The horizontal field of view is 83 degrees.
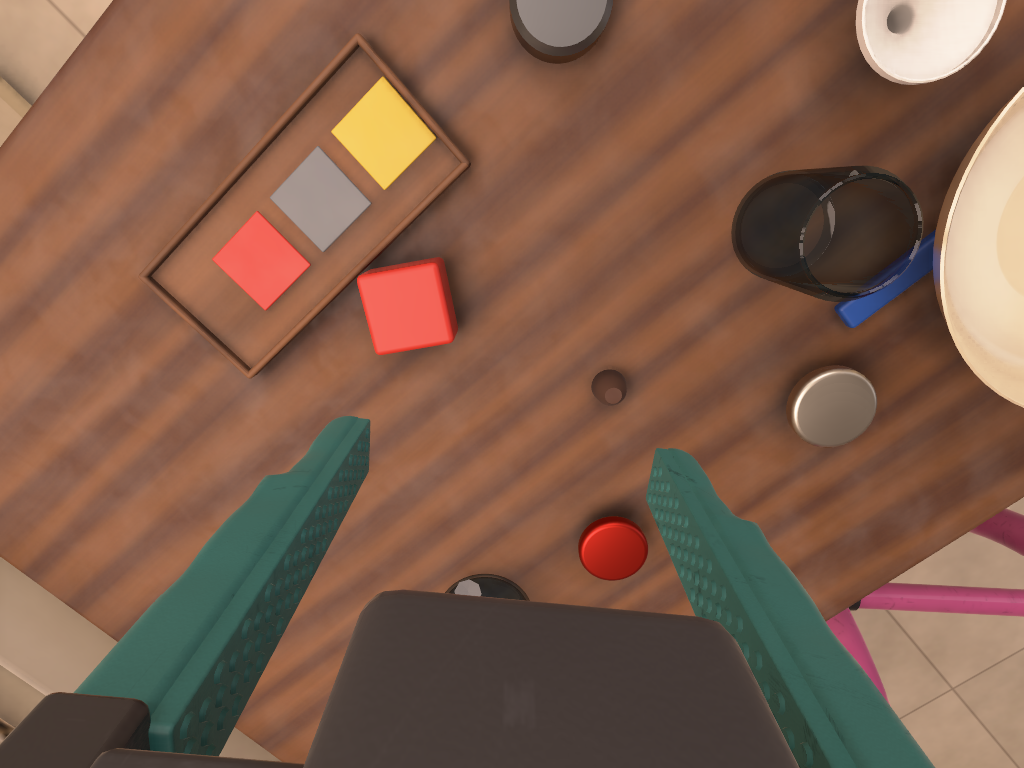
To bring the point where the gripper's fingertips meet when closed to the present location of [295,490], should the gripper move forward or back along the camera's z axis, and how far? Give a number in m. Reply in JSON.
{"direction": "back", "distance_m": 0.047}

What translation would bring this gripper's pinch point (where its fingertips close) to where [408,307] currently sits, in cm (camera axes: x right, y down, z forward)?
(-6.7, -7.2, 21.1)

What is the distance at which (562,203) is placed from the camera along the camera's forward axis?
0.391 m

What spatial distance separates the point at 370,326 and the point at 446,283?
59 mm

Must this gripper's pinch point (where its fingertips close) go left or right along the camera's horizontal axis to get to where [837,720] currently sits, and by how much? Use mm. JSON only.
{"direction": "right", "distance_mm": 45}

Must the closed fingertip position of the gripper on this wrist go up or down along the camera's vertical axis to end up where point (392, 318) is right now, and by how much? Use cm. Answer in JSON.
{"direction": "up", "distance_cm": 6.5}

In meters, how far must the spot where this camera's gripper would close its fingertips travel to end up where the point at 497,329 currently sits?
0.259

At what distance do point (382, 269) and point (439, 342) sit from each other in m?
0.061

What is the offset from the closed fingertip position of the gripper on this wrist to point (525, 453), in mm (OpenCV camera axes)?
(11, 32, 283)

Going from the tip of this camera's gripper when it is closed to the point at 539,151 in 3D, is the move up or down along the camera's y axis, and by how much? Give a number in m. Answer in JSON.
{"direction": "up", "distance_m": 0.175}

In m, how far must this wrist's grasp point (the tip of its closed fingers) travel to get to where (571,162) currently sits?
0.276

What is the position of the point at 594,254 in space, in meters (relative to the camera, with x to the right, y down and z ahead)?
(0.057, -0.090, 0.401)

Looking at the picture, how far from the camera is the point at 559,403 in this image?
437 millimetres

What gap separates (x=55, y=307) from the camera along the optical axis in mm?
415

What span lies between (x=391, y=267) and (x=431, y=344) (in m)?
0.058

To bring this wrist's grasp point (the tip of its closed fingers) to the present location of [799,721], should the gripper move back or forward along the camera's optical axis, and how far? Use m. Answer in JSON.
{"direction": "back", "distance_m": 0.086}

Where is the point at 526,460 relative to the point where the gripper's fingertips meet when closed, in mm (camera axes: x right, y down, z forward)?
(12, 38, 285)

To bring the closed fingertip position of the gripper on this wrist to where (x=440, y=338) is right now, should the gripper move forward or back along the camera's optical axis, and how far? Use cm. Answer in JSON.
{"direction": "forward", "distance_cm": 21.8}

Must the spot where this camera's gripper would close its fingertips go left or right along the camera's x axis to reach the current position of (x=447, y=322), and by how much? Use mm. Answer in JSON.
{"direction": "left", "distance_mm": 42}

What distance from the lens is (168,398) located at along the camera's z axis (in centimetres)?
43.7
